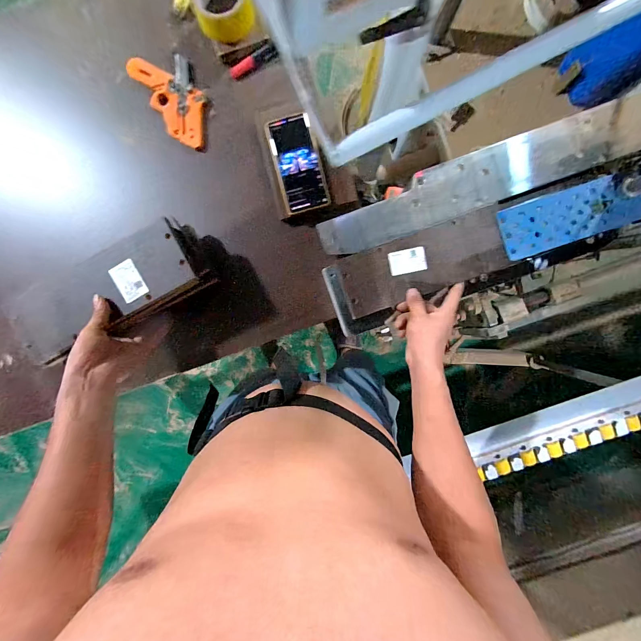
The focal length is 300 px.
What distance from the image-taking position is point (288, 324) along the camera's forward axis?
62.7cm

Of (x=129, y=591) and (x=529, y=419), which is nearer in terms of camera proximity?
(x=129, y=591)

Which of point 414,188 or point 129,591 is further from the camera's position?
point 414,188

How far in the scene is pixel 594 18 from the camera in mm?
285

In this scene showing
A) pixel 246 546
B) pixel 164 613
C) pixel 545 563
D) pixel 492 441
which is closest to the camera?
pixel 164 613

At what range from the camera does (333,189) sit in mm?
541

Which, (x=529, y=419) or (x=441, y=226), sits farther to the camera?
(x=529, y=419)

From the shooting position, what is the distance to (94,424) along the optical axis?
1.308ft

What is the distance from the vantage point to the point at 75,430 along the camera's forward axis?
0.386m

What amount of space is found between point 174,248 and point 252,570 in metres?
0.434

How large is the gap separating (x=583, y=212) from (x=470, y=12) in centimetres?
81.4

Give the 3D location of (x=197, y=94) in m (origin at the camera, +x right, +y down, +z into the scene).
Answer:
(-0.227, -0.417, 0.558)

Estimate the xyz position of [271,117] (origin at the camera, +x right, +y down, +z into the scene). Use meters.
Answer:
(-0.089, -0.369, 0.550)

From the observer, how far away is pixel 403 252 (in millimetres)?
529

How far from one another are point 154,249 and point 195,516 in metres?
0.387

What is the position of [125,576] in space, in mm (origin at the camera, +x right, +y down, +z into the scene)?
(-140, 184, 218)

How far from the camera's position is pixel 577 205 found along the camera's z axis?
472 millimetres

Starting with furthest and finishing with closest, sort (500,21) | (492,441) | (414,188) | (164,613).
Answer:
(500,21) → (492,441) → (414,188) → (164,613)

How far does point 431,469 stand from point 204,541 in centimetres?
29.9

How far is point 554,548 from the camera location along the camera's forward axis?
156.7 cm

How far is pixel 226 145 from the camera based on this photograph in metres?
0.577

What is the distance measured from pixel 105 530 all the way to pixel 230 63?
75.6 centimetres

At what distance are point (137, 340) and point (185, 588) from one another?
0.412 meters
